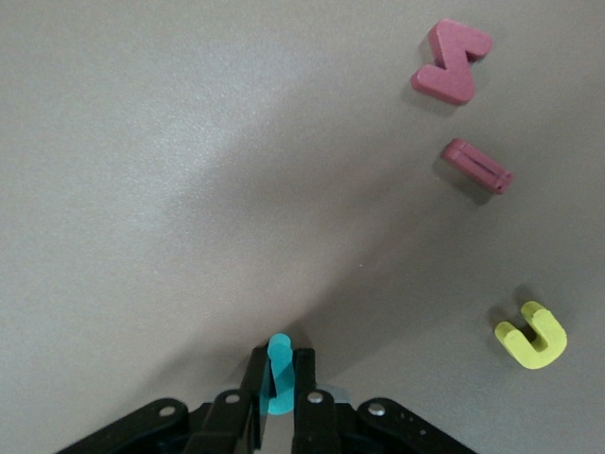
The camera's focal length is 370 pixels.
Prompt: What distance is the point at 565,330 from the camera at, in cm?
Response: 16.3

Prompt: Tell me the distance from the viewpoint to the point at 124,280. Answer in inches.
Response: 5.9

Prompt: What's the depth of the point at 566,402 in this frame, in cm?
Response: 16.8

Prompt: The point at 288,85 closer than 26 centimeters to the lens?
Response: Yes

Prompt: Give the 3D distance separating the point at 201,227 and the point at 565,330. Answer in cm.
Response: 16.6

